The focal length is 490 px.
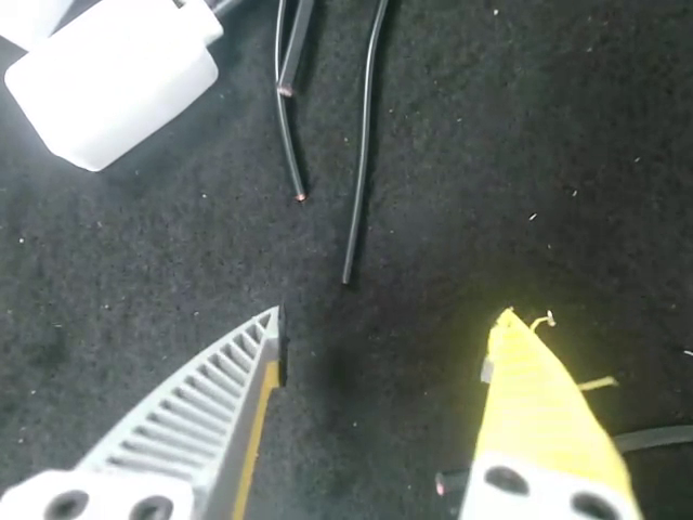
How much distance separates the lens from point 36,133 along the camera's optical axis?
15.7cm

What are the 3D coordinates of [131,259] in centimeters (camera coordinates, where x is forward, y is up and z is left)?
(15.0, -0.2, 6.2)

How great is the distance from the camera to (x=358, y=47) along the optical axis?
15.0 centimetres

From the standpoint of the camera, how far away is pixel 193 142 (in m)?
0.152

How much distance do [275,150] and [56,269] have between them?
0.077 meters

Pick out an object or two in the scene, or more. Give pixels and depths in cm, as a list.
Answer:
- white socket (107, 76): 12.7 cm

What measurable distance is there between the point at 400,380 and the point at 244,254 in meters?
0.059

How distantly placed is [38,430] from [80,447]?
0.014 m

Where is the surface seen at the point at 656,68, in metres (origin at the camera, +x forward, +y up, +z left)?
(0.142, 0.053, -0.093)

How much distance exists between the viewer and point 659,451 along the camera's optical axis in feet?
0.435

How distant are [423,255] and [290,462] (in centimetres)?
7.0

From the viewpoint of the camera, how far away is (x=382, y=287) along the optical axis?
0.469 feet

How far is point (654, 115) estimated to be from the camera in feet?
0.463

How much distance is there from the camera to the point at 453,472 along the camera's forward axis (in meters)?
0.137

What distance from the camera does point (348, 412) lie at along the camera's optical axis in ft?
0.461
